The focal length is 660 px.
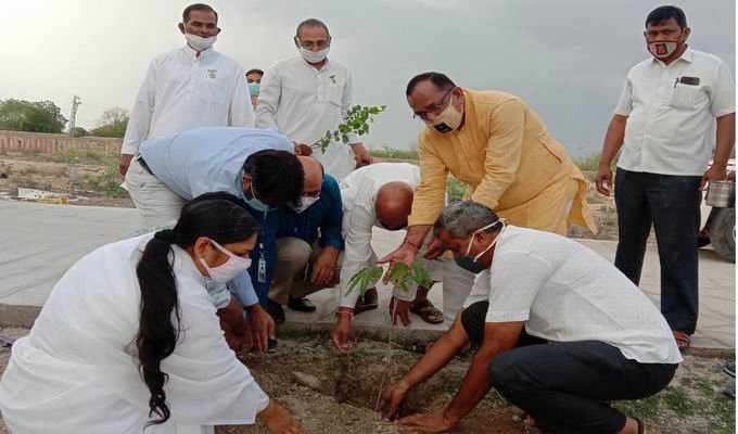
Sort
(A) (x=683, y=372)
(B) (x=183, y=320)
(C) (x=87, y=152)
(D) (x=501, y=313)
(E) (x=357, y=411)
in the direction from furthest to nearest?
(C) (x=87, y=152) > (A) (x=683, y=372) > (E) (x=357, y=411) > (D) (x=501, y=313) > (B) (x=183, y=320)

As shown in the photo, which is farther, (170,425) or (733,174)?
(733,174)

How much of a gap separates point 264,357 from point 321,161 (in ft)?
5.59

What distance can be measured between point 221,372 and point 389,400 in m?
1.12

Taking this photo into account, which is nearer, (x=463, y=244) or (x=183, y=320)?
(x=183, y=320)

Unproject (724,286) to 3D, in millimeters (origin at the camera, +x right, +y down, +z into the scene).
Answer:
(2895, 570, 5375)

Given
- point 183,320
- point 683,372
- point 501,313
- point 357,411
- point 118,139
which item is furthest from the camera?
point 118,139

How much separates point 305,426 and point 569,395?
107cm

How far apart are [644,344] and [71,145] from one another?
22334 mm

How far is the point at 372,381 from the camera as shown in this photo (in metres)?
3.36

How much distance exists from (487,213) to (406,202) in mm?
1094

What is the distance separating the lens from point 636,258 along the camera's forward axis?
3938 mm

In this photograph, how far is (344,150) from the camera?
4.72m

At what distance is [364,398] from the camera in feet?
10.8

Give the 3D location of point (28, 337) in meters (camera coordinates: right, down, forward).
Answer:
(-1.06, 0.38, 2.06)

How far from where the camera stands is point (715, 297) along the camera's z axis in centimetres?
496

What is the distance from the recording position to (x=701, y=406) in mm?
3141

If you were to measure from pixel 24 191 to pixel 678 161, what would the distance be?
31.1ft

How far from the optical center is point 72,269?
6.58 feet

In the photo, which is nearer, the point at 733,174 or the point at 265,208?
the point at 265,208

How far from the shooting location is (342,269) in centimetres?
362

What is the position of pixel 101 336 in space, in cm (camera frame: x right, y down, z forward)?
(-75, 34, 185)

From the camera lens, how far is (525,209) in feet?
11.4
